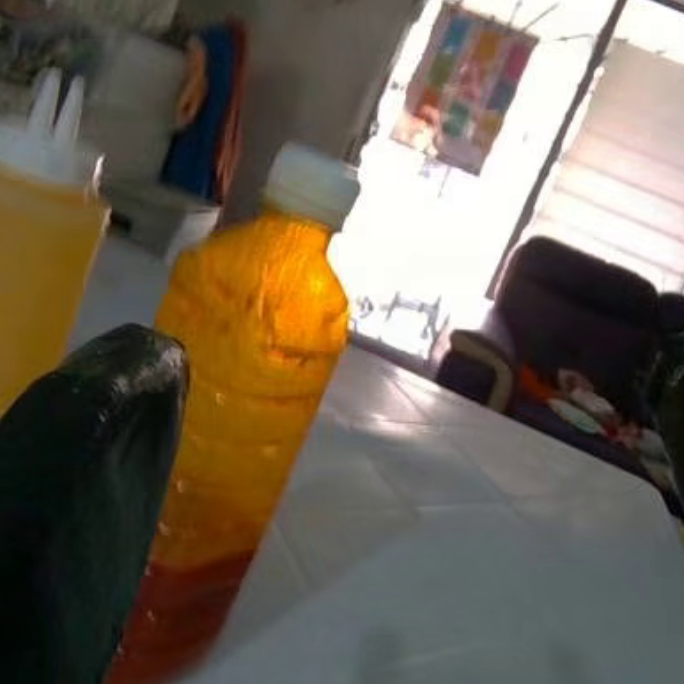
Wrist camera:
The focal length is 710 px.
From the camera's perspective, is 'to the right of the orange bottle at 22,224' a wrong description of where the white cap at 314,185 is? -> No.
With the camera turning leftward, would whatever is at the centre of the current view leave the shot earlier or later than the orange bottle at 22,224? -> Earlier.
